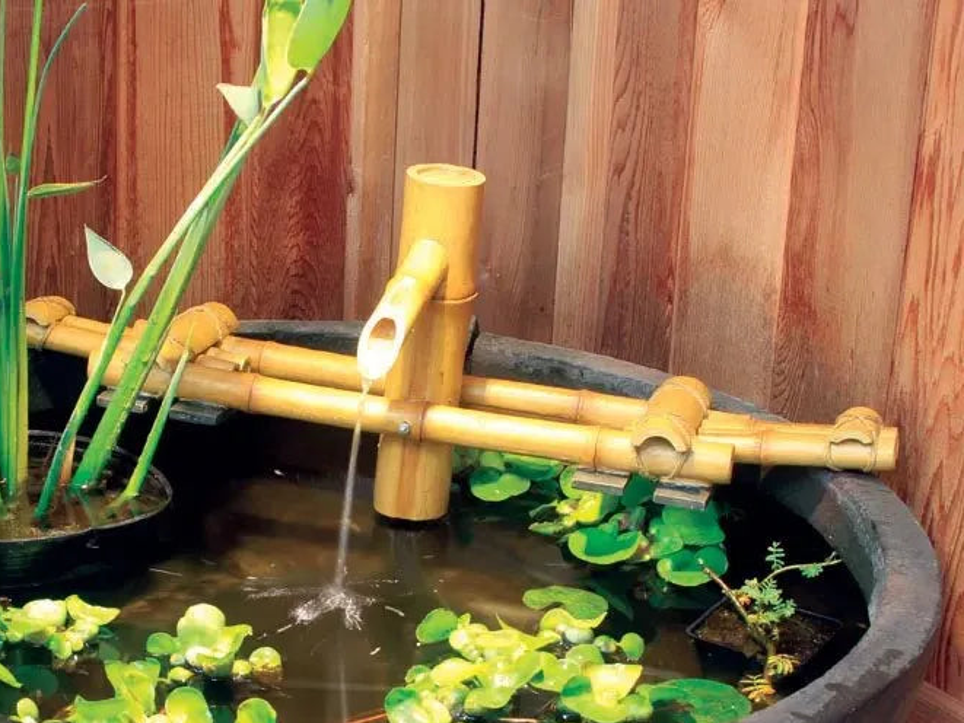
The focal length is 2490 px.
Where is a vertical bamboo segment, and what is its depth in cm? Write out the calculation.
Pixel: (430, 337)
Endpoints: (410, 518), (451, 168)
Apparent size = √((451 − 410)² + (518 − 168)²) = 352 px
Real size ≈ 31.2 cm
Distance = focal length × real size ÷ apparent size = 2490 × 31.2 ÷ 352 = 220.7 cm
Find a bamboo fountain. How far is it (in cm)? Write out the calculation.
Pixel: (460, 403)
Endpoints: (28, 303), (891, 461)
Apparent size = √((891 − 28)² + (461 − 303)²) = 877 px
Real size ≈ 77.5 cm
Distance = focal length × real size ÷ apparent size = 2490 × 77.5 ÷ 877 = 220.0 cm
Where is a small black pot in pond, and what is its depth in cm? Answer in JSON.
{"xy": [15, 534], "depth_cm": 213.7}
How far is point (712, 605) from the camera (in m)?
2.149
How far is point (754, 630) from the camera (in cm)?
209.1
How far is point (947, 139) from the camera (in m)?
2.159
